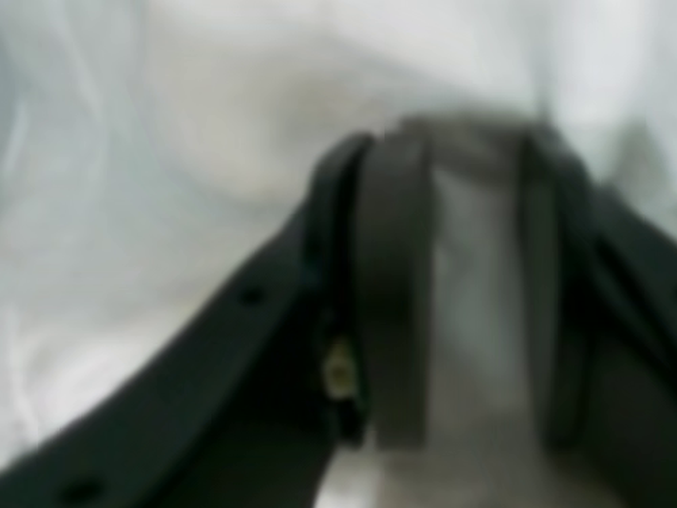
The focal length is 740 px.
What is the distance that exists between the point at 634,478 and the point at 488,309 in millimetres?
32

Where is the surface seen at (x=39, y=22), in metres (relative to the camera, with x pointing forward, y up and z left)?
(0.135, 0.039, 0.049)

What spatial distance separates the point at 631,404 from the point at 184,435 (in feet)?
0.156

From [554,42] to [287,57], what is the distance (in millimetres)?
41

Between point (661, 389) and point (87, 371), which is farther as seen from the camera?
point (87, 371)

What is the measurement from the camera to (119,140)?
131mm

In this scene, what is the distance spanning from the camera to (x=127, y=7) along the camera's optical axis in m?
0.126

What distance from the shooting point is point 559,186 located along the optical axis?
3.60 inches

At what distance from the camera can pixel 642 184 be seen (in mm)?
99

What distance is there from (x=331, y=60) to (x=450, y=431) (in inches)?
2.29

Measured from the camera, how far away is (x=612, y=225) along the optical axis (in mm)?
87

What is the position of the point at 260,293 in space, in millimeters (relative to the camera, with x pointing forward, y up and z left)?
(85, -4, 8)

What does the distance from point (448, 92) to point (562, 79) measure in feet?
0.055

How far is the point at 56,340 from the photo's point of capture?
135 mm

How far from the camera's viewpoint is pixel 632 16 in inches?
3.78

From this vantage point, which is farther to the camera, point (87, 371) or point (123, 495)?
point (87, 371)

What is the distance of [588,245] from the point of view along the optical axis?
0.085 m

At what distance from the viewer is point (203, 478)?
0.066 m

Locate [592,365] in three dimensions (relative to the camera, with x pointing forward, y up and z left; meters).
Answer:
(0.089, -0.014, -0.032)

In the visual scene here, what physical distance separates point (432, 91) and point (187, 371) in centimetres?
5.7
